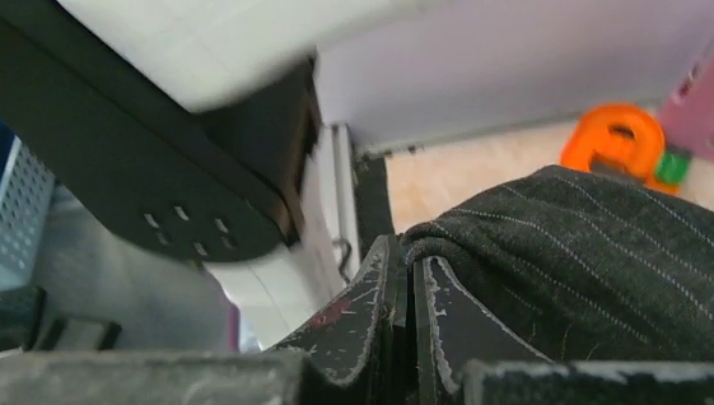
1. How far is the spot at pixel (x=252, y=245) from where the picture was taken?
Approximately 7.9 inches
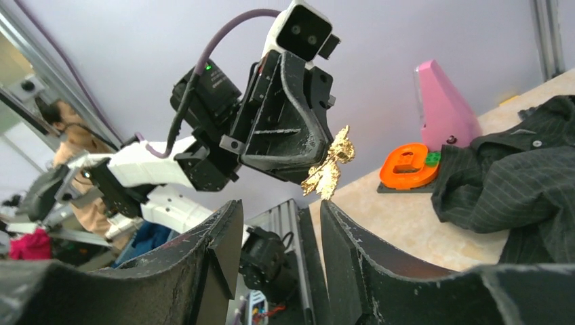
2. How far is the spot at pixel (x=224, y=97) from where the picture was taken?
Approximately 12.0 inches
